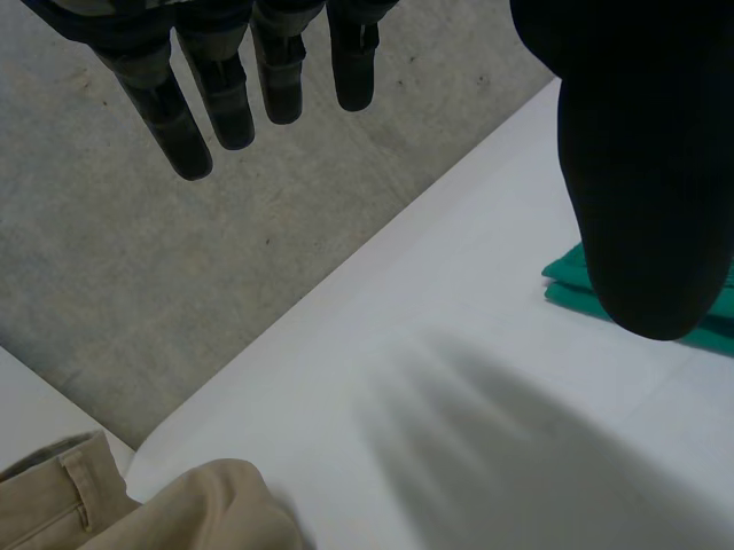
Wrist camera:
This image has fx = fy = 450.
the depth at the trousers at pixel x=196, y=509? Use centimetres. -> 24.3
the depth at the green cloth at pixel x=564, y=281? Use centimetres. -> 27.8
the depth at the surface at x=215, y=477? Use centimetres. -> 25.7
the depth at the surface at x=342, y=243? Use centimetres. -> 70.0
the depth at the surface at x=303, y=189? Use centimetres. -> 67.0
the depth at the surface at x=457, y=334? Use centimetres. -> 32.5
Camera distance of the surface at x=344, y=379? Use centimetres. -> 38.4
